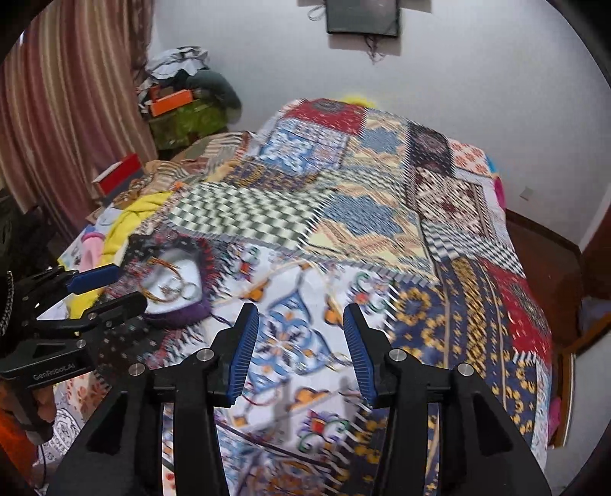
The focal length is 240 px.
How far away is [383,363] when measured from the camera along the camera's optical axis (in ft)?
0.243

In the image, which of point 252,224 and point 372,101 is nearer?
point 252,224

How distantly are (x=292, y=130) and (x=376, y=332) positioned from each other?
63.0cm

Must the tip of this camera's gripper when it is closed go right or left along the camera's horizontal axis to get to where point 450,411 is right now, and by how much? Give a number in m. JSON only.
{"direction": "right", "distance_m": 0.049}

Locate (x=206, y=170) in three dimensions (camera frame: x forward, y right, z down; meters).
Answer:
(0.920, -0.394, -0.351)

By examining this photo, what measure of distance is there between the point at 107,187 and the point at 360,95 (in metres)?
1.485

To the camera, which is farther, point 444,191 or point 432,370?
point 444,191

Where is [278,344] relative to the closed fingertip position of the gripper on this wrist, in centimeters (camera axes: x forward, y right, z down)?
(9.8, -2.0, 5.8)

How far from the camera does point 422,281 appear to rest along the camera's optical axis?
23.7 cm

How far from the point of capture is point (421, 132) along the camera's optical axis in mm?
585

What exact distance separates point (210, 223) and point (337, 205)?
195mm

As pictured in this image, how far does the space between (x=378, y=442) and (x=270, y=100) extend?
1.746 metres

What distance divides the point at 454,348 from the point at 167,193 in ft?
2.106

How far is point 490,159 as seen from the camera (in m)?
0.516

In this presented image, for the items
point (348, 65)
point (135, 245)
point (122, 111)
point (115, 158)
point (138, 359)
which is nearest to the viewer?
point (138, 359)

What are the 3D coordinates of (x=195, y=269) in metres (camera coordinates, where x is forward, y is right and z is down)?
(0.264, -0.122, 0.021)

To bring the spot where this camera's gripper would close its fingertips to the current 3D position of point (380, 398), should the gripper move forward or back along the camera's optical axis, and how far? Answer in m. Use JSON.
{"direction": "back", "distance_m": 0.068}

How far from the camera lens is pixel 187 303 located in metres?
0.222

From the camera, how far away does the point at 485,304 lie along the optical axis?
19.0cm

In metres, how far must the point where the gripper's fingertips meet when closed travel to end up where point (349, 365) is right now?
0.112

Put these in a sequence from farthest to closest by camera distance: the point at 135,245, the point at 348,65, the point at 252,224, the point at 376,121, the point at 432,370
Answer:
the point at 348,65 > the point at 376,121 > the point at 135,245 > the point at 252,224 > the point at 432,370

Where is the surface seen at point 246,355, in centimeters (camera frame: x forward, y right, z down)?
(9.1, -2.1, 4.3)

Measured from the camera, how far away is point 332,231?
301 millimetres

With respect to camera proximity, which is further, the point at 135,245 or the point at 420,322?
the point at 135,245

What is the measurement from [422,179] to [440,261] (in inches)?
12.50

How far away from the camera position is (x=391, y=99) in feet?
3.554

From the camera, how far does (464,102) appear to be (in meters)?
0.873
